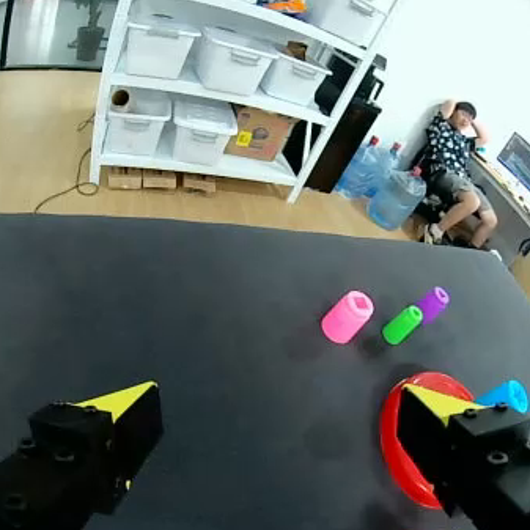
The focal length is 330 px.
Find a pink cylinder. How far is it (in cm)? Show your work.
Position in the image: (345, 320)
Endpoints: (327, 337), (367, 297)
Size in pixels = √((367 − 327)² + (337 − 297)²) = 57 px
Physical size ≈ 6.4 cm
Distance = focal length × physical size / size in pixels = 330 × 6.4 / 57 = 37.1 cm
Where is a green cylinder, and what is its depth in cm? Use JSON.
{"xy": [397, 331], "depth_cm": 39.6}
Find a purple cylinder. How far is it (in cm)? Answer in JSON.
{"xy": [431, 304], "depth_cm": 43.7}
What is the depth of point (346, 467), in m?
0.270
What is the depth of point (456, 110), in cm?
193.6
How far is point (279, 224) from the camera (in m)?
1.751
